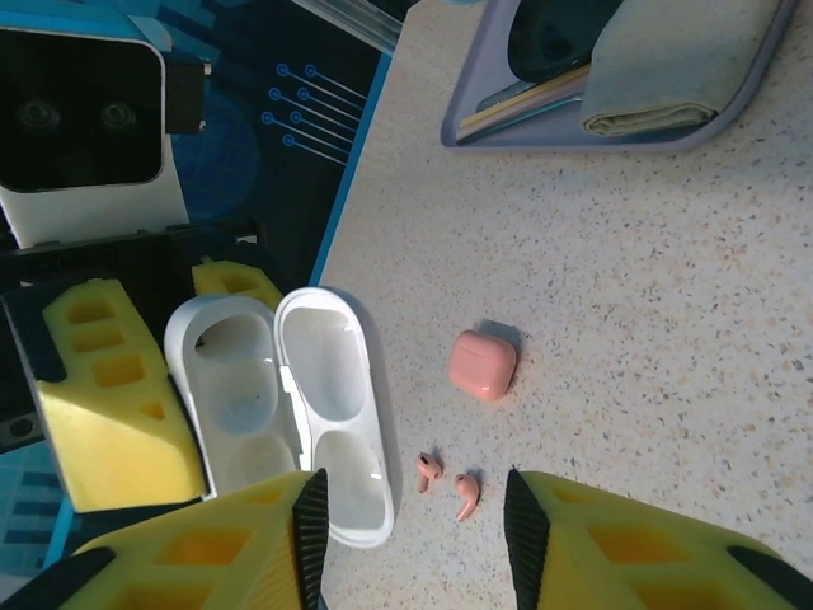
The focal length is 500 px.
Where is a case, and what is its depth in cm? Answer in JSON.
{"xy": [287, 407], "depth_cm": 11.5}
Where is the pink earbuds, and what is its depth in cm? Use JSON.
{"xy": [469, 489], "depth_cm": 34.1}
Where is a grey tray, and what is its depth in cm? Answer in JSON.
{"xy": [540, 135], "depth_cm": 38.1}
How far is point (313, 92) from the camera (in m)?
0.76
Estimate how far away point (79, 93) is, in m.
0.12
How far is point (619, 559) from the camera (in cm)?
6.8
